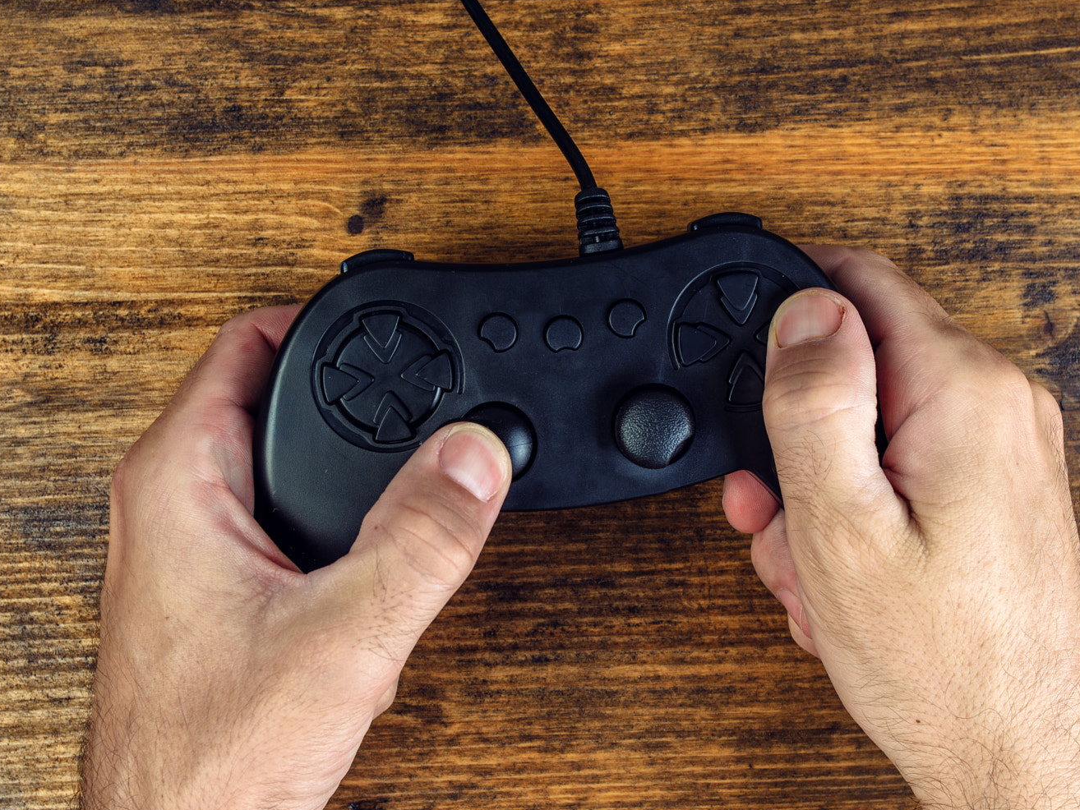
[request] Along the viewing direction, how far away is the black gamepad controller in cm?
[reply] about 28.9 cm
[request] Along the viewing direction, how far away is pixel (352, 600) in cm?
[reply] about 25.8 cm
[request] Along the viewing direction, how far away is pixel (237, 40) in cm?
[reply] about 32.1 cm
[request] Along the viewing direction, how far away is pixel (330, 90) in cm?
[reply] about 32.1 cm
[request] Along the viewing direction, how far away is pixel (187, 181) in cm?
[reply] about 32.1 cm
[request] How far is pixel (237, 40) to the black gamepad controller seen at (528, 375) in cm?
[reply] about 12.6 cm
